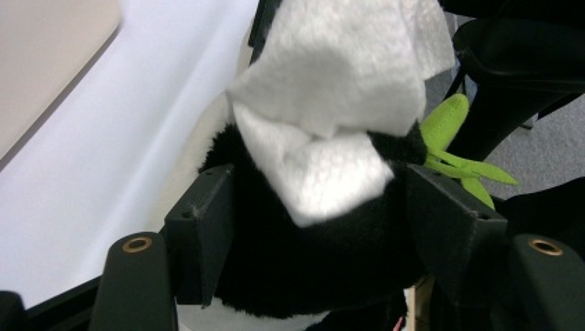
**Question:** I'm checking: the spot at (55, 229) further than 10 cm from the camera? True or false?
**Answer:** true

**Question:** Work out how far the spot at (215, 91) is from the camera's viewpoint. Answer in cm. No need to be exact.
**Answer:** ~28 cm

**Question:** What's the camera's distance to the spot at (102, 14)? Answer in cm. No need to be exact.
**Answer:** ~26 cm

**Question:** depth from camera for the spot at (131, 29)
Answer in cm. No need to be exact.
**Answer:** ~30 cm

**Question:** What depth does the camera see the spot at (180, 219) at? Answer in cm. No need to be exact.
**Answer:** ~7 cm

